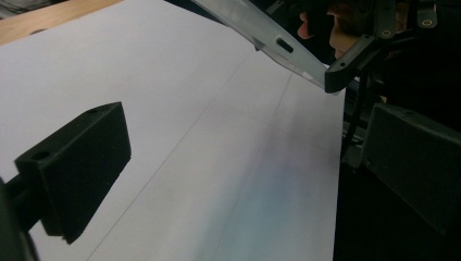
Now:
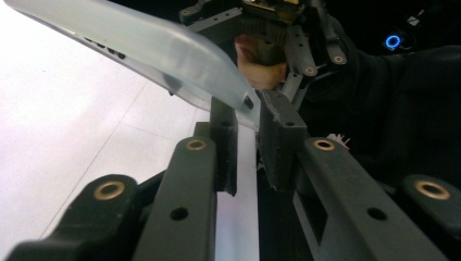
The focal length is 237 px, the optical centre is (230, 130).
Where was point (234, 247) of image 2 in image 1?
[307, 229]
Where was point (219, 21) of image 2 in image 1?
out of view
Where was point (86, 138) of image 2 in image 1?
[186, 110]
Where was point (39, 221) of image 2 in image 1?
[149, 168]
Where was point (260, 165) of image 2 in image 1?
[344, 157]
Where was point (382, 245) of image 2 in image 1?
on the gripper
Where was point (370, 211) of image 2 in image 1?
on the gripper
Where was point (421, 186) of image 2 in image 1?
on the gripper
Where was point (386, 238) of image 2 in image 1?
on the gripper
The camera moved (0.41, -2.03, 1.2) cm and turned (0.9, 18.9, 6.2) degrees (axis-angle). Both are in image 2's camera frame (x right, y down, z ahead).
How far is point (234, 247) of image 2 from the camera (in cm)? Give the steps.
In image 1: (307, 229)
Lens distortion: small
Corrected for the turn = (307, 229) rotated by (-0.9, -18.9, -6.2) degrees = (236, 223)
Disparity in y = 223 - 247 = -24 px
Pixels from centre = 223 - 130 = 93 px
Depth = (focal length * move down - pixels from centre * move ahead) / disparity = (237 * (-2.03) - 93 * 1.2) / (-24) = (-481.11 - 111.6) / (-24) = -592.71 / (-24) = 24.7 cm
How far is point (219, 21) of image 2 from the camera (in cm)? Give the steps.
In image 1: out of view, so can't triangulate
Depth: about 18.4 cm
